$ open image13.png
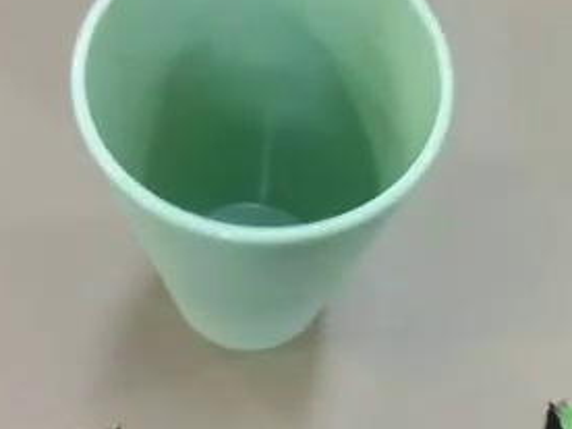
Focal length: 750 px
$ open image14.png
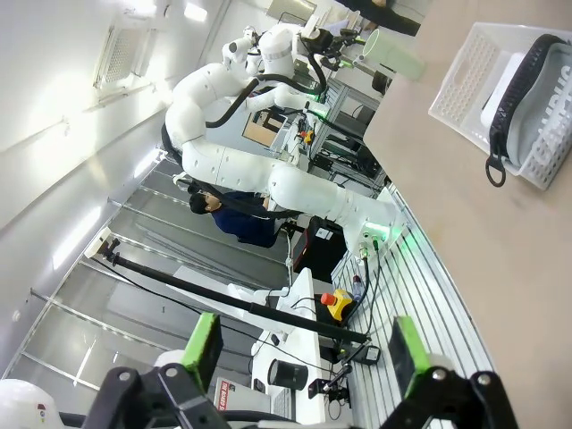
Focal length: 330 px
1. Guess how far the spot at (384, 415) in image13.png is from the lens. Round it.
0.30 m
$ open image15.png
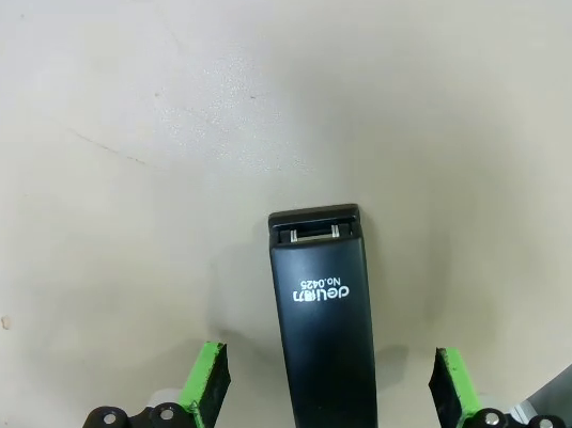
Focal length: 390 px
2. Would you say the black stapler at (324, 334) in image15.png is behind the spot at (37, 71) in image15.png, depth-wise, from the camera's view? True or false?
false
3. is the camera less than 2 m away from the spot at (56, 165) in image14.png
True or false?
false
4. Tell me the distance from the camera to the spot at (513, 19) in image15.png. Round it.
0.11 m
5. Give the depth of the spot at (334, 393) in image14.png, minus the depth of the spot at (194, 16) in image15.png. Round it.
0.67 m
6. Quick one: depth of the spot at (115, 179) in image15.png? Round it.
0.14 m
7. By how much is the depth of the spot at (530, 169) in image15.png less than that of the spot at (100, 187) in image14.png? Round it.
3.57 m
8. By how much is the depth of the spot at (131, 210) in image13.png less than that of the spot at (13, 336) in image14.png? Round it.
2.16 m
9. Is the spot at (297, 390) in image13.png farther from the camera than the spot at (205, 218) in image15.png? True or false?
true
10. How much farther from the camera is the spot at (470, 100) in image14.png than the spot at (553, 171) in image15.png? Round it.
0.44 m
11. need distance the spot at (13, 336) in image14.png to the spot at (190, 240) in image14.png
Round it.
2.62 m
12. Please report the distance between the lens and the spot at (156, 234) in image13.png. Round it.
0.17 m
